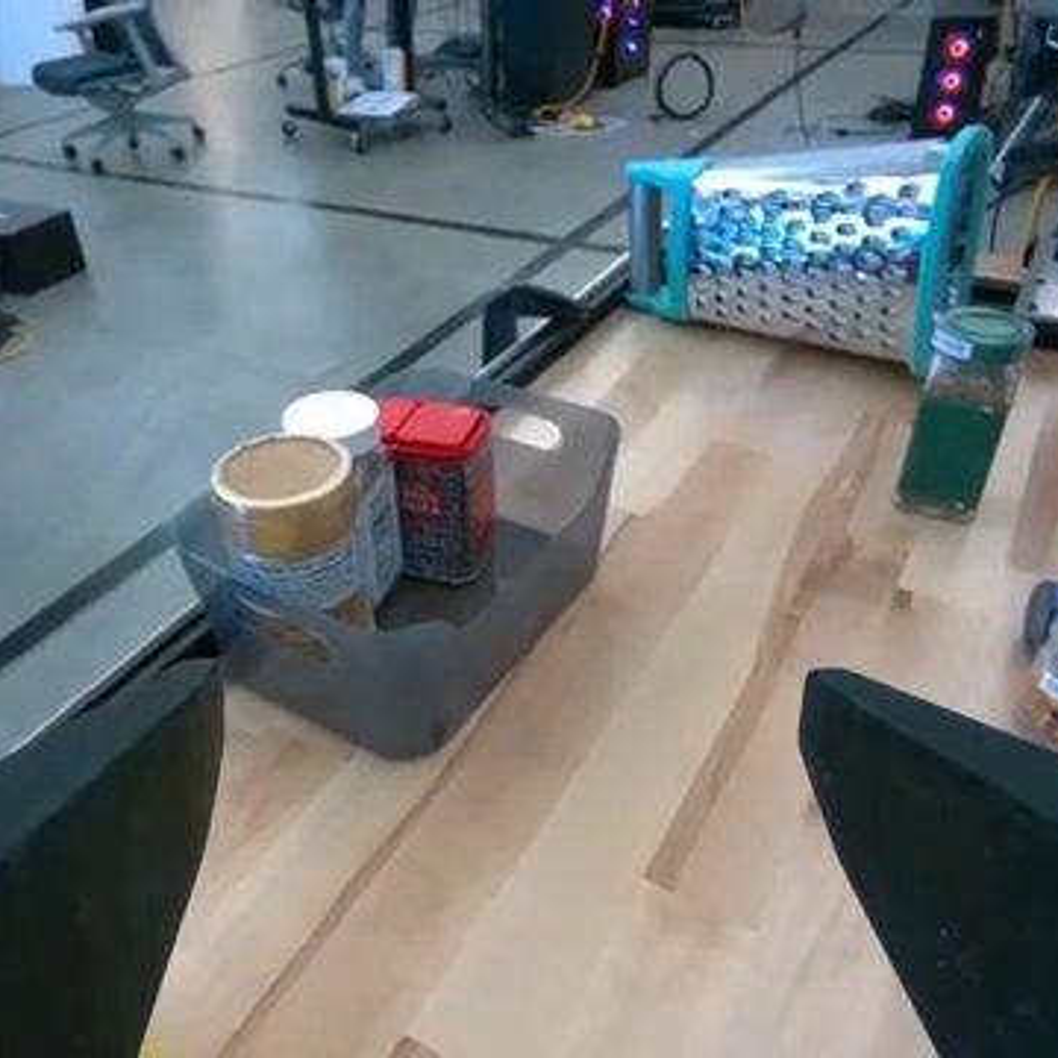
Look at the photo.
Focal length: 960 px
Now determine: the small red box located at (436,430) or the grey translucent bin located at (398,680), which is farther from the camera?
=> the small red box
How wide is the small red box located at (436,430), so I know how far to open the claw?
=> 1.9 inches
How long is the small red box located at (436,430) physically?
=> 3.2 inches
